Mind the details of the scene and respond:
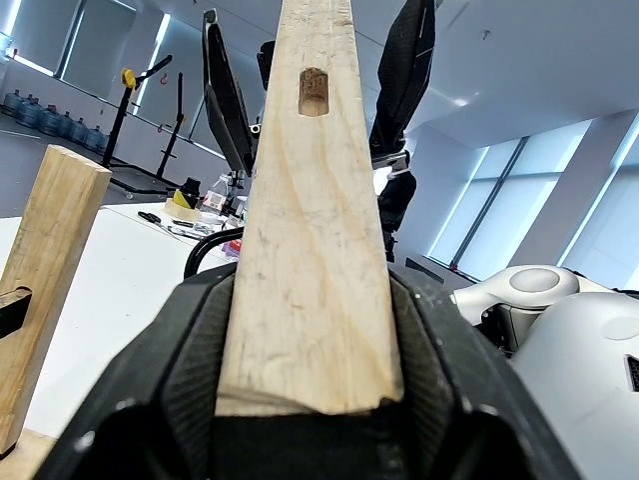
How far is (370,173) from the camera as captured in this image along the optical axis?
0.314 feet

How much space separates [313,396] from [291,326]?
0.016 m

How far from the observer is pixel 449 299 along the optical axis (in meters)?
0.070

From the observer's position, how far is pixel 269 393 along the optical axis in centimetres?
6.5

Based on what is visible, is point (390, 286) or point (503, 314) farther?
point (503, 314)

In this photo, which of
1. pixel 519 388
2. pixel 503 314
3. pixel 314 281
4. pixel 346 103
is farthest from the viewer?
pixel 503 314

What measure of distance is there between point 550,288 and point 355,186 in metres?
0.273

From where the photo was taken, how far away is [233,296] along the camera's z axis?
0.075 meters

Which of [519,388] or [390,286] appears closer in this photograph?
[519,388]

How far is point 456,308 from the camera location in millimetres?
68

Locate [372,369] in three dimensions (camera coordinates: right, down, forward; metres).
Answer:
(0.012, 0.025, 0.067)

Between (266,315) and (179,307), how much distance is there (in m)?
0.019

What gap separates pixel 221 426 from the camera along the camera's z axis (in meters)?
0.063

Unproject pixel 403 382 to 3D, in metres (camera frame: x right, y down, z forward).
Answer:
(0.018, 0.028, 0.066)

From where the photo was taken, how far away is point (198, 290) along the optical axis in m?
0.070

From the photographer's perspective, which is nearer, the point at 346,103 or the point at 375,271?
the point at 375,271

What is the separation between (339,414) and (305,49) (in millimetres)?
129

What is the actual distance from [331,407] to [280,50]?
129 mm

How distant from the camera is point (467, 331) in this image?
0.201 ft

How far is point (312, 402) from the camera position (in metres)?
0.065

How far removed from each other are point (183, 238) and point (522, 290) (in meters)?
0.857

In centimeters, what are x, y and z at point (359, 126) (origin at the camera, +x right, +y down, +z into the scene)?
(1.3, -4.5, 10.4)

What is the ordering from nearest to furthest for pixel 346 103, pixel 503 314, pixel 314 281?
pixel 314 281, pixel 346 103, pixel 503 314
